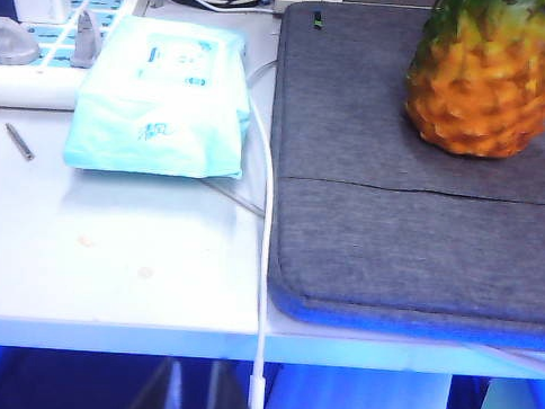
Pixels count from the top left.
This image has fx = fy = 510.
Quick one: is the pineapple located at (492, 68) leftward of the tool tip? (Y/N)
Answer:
N
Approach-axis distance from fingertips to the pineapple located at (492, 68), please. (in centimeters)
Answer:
24.6
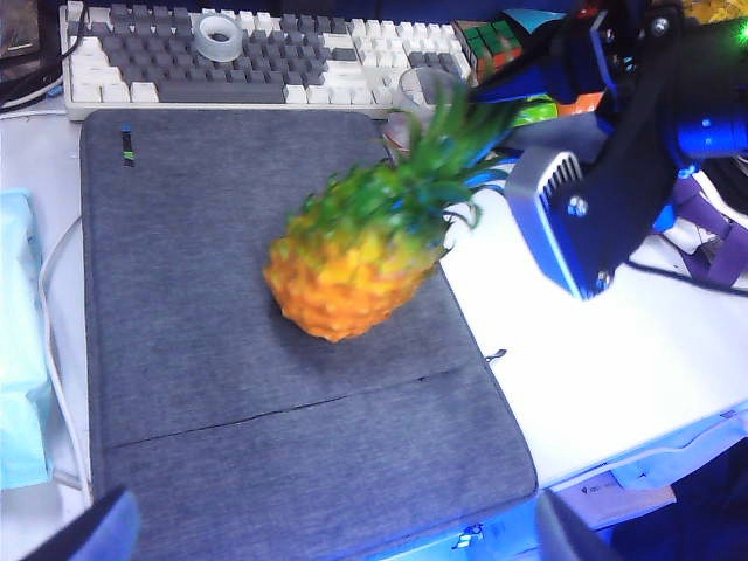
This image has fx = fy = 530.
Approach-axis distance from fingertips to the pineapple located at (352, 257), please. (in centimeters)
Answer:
21.4
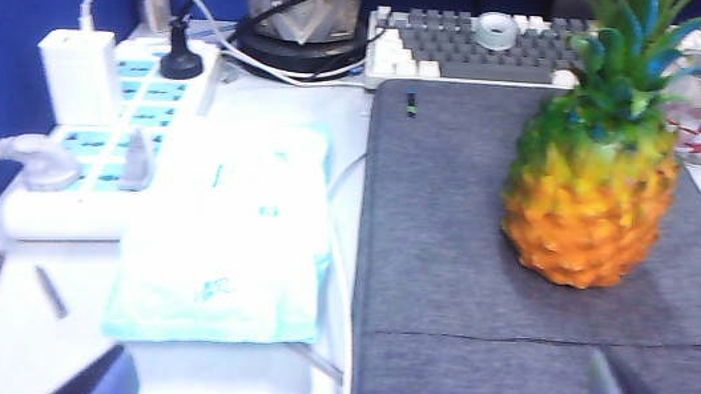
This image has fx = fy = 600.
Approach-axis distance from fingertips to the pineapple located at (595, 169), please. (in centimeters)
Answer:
22.8
